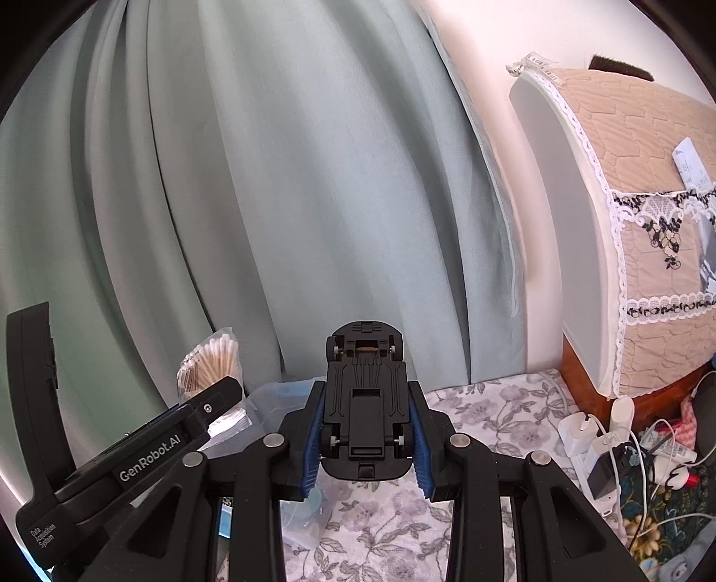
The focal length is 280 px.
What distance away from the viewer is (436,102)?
0.29m

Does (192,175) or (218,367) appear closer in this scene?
(218,367)

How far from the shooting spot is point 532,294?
1.504ft

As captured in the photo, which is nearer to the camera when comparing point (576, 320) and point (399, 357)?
point (399, 357)

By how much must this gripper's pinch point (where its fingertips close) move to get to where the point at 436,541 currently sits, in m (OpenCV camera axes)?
(0.102, 0.282, 0.150)

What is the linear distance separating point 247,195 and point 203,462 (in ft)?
1.42

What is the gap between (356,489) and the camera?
41.9 cm

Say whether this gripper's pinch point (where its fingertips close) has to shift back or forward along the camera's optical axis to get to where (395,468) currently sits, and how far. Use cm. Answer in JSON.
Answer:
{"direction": "back", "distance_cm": 4.3}

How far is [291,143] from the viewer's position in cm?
36.7

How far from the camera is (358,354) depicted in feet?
0.40

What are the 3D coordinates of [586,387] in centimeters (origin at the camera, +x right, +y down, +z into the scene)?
(36.9, 11.9, 33.0)

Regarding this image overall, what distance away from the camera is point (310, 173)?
1.285ft

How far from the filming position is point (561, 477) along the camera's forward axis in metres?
0.05

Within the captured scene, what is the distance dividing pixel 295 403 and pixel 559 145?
64.1cm

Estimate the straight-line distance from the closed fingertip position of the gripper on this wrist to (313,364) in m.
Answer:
0.45

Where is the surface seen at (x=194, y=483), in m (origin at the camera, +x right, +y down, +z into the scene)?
(-0.044, 0.045, 0.053)

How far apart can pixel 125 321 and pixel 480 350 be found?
2.106ft

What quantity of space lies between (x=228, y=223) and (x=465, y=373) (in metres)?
0.55

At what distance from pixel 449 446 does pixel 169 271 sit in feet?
1.71

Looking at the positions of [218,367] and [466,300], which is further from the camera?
[466,300]

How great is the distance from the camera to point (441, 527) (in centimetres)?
29.8

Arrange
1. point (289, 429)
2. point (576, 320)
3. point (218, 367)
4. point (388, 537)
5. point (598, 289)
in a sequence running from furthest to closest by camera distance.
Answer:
point (576, 320), point (388, 537), point (598, 289), point (218, 367), point (289, 429)

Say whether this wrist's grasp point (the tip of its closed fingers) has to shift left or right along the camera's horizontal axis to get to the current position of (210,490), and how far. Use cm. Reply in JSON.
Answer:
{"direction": "left", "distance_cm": 4.6}

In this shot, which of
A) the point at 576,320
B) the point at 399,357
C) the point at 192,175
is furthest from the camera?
the point at 192,175

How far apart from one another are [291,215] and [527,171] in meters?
0.41

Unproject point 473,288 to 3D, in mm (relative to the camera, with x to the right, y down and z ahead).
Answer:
(183, -43, 427)

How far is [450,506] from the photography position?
326 mm
